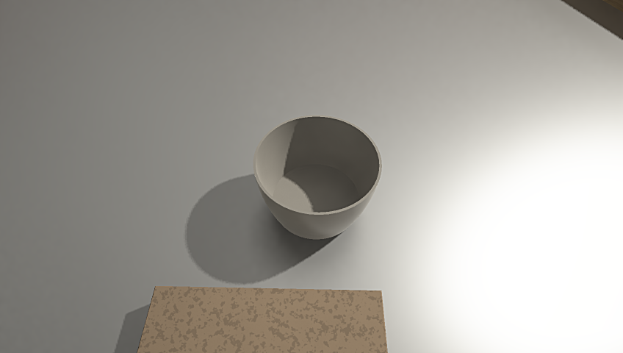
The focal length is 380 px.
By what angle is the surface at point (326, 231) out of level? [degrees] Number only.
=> 77
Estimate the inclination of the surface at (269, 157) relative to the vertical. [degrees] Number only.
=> 10
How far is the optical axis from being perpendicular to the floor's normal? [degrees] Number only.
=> 53
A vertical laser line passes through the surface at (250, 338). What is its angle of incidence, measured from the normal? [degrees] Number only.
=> 0
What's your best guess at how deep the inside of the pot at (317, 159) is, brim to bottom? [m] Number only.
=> 0.067
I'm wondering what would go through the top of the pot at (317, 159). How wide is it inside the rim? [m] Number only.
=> 0.123
